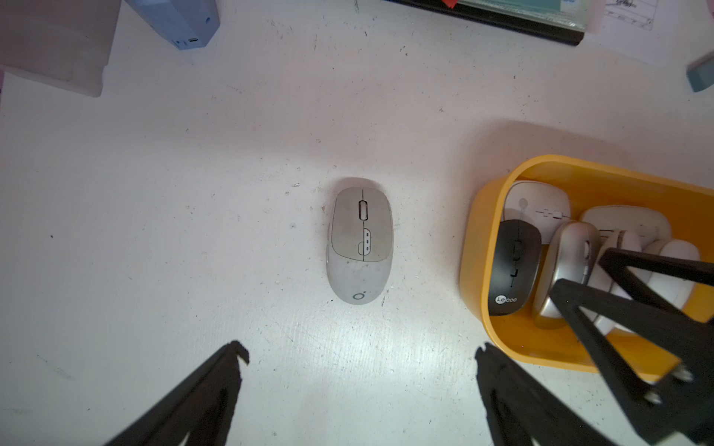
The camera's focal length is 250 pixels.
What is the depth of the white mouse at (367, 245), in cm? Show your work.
Actual size ≈ 6.0 cm
Edge pixels: (327, 245), (392, 246)
Size in the image = √((392 − 327)² + (246 − 245)²) = 65 px
Distance from the camera = focal length × actual size ÷ size in the image = 250 × 6.0 ÷ 65 = 23.1 cm
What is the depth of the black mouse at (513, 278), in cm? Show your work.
Actual size ≈ 8.2 cm
Edge pixels: (507, 314), (523, 221)
Size in the image = √((523 − 507)² + (314 − 221)²) = 94 px
Distance from the camera = focal length × actual size ÷ size in the image = 250 × 8.2 ÷ 94 = 21.8 cm
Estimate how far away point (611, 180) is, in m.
0.21
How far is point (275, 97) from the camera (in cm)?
25.0
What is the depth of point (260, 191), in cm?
25.0
